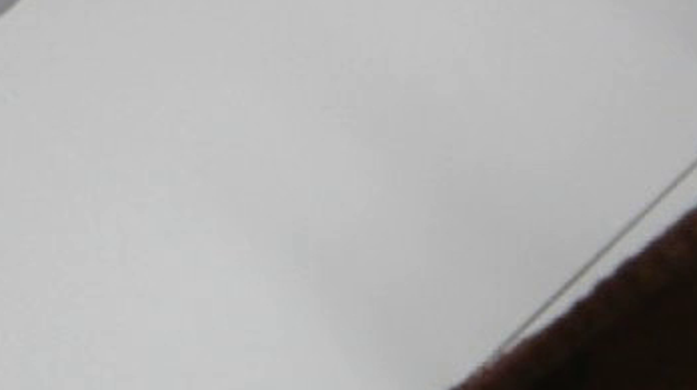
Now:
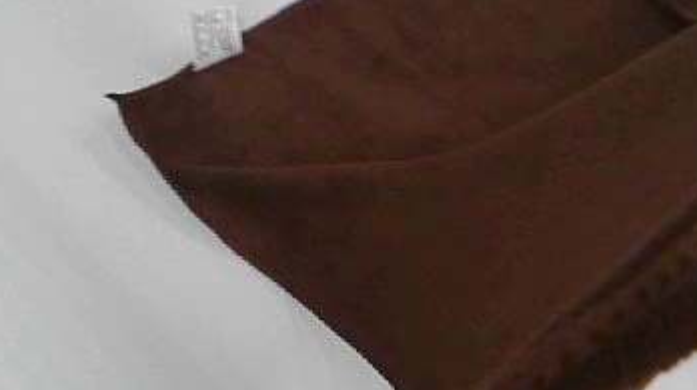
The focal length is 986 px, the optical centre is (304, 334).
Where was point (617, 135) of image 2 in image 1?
out of view
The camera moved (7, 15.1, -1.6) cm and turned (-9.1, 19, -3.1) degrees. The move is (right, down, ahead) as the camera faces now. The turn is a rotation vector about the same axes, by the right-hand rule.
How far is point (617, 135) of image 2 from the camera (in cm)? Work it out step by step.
In image 1: out of view, so can't triangulate
Depth: about 48.4 cm
